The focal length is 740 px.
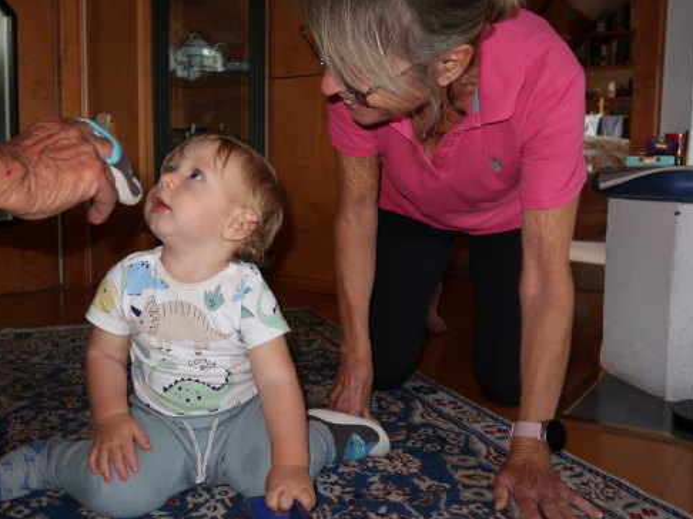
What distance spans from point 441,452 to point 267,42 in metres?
1.91

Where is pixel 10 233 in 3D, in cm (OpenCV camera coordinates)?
(-121, -10, 269)

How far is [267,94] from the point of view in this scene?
2.78 metres

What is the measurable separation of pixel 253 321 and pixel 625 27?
852 centimetres

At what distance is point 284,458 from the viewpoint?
96cm

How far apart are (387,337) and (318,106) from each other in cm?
133

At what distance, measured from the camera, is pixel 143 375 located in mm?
1095

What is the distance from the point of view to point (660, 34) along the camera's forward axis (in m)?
2.11

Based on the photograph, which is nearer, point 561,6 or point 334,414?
point 334,414

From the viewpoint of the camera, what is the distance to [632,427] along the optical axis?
1.42 m

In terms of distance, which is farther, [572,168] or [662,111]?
[662,111]

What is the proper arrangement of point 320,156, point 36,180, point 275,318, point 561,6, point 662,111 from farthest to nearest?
point 561,6 → point 320,156 → point 662,111 → point 275,318 → point 36,180

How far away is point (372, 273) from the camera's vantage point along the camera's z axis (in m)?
1.40

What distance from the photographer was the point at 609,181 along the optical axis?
66.3 inches

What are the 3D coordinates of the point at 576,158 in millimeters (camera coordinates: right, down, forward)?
(346, -151, 1109)

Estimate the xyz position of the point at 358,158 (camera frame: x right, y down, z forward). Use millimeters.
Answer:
(22, -181, 1330)

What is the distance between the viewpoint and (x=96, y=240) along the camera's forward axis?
2893mm

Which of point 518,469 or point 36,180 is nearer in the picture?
point 36,180

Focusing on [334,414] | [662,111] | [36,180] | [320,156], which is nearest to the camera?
[36,180]

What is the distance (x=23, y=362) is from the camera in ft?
5.76

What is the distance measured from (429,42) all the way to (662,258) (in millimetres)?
933

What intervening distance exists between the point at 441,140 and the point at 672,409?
28.5 inches

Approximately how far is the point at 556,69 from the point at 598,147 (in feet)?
15.2
